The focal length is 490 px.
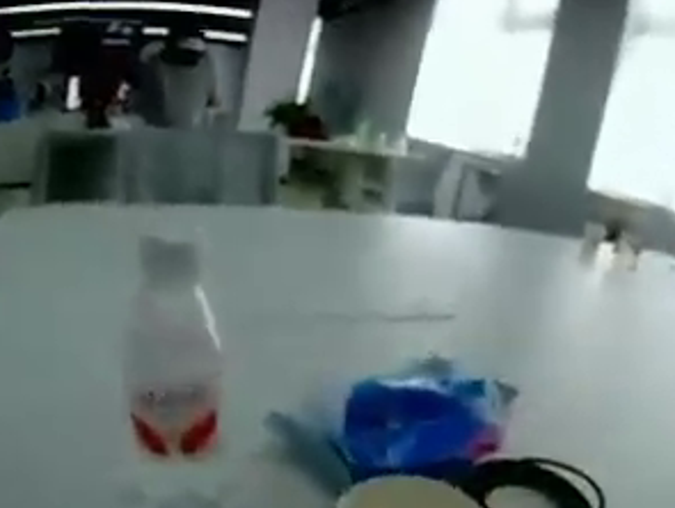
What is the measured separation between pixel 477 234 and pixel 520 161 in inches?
90.21

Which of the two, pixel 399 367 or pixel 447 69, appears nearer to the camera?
pixel 399 367

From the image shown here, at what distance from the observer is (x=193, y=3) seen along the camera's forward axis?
209.67 inches

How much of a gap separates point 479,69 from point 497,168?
3.449ft

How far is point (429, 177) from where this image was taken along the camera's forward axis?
3219 millimetres

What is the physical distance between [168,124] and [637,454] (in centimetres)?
256.9

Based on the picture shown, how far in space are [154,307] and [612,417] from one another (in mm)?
465

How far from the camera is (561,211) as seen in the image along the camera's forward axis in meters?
2.876

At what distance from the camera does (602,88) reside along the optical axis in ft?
8.540

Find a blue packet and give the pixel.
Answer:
(417, 422)

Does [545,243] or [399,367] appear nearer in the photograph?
[399,367]

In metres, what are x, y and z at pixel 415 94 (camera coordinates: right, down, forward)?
(0.708, -1.550, 4.481)

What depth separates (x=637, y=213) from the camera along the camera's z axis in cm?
238.5

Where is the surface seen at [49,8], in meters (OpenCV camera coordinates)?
(-3.722, -3.297, 4.851)

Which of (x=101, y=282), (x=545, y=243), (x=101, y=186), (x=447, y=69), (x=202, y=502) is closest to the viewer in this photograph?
(x=202, y=502)

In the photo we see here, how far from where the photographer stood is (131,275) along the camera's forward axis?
2.070 feet

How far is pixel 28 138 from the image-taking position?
159.11 inches

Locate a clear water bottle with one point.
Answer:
(170, 378)

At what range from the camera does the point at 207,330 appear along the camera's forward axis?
0.236m
